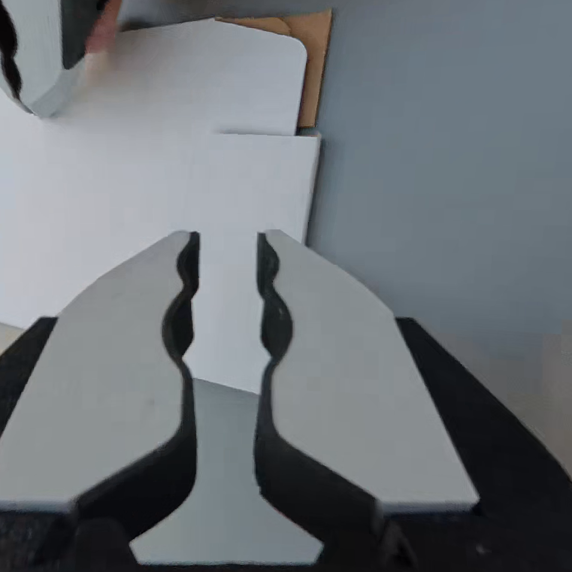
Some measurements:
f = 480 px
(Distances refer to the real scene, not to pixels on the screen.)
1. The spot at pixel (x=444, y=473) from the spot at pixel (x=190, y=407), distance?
3.8 centimeters.
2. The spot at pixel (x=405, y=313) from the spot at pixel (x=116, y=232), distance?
16.5 centimeters.
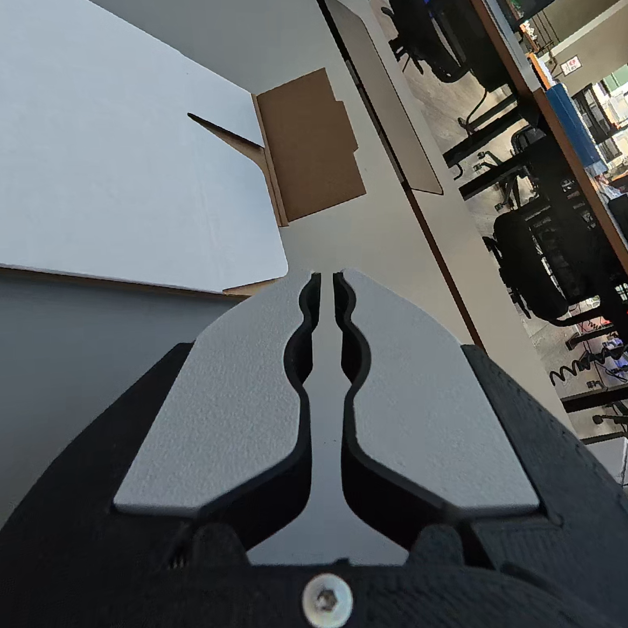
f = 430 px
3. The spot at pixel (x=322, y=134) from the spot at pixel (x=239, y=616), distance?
25.8 centimeters.
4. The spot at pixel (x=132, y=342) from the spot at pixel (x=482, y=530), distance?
13.9 centimeters.
